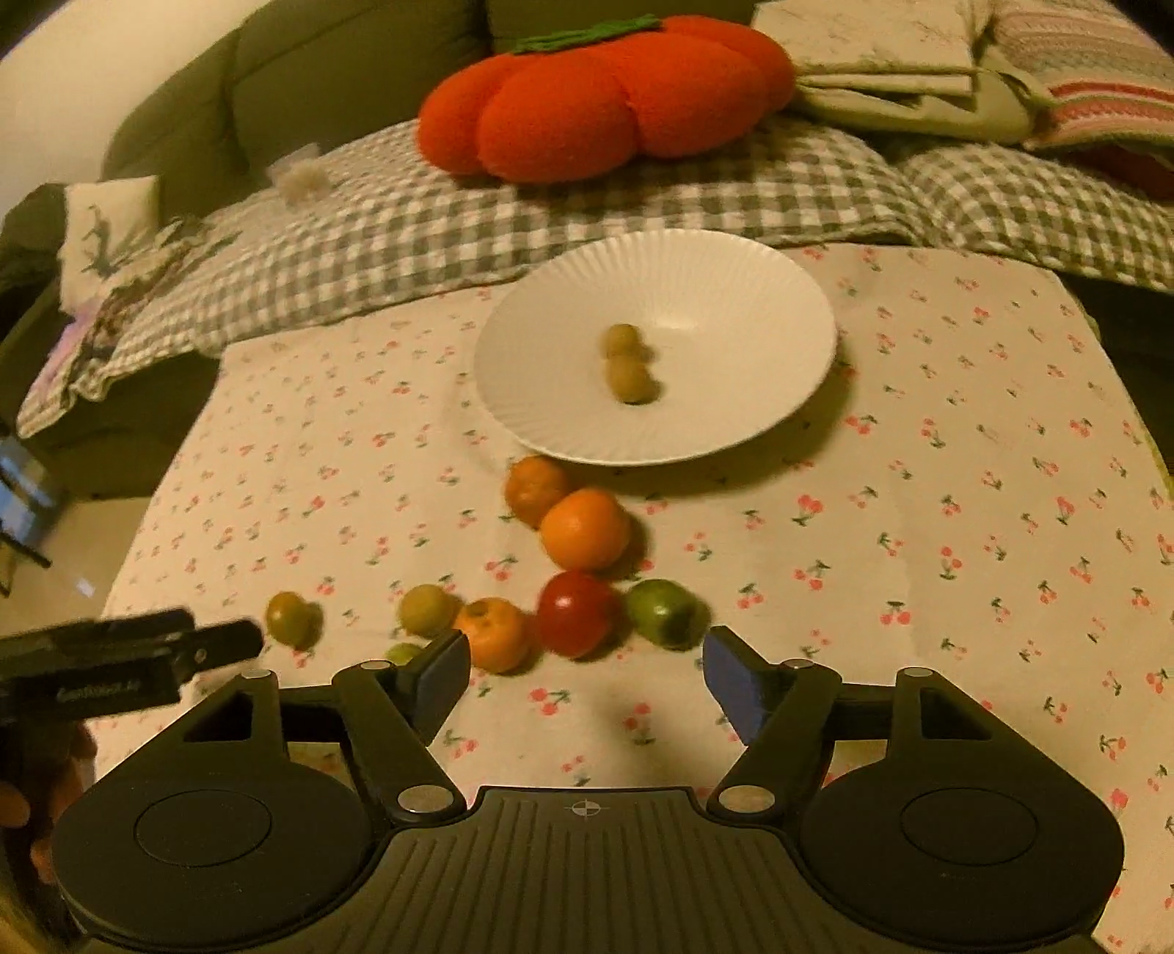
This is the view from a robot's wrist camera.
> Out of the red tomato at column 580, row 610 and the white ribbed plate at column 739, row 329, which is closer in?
the red tomato
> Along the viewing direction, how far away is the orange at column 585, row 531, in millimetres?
approximately 241 millimetres
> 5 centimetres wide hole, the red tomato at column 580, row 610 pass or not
yes
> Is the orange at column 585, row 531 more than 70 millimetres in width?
no
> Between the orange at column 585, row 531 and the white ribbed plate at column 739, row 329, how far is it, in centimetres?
approximately 17 centimetres
